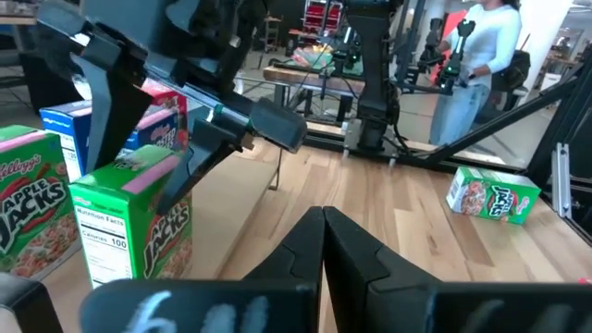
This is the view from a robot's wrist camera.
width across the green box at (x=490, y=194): 81 millimetres
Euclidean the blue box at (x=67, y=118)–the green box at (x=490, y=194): 598 millimetres
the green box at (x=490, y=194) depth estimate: 505 millimetres
